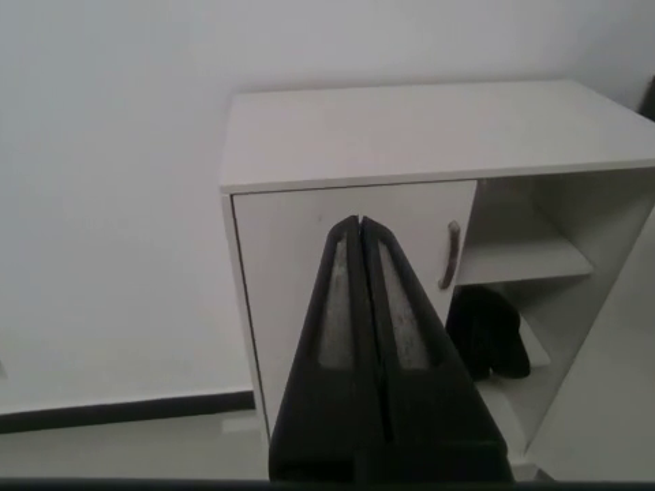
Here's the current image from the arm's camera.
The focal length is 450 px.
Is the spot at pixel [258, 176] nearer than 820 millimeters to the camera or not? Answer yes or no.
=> yes
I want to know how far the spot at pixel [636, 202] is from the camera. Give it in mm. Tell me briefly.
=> Maybe 495 millimeters.
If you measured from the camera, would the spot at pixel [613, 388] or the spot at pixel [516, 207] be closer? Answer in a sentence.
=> It's the spot at pixel [613, 388].
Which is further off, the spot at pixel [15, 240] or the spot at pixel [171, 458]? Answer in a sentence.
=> It's the spot at pixel [171, 458].
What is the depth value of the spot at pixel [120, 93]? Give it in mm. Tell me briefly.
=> Close to 551 millimeters.
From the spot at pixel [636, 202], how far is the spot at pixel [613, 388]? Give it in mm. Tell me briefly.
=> Approximately 247 millimeters.
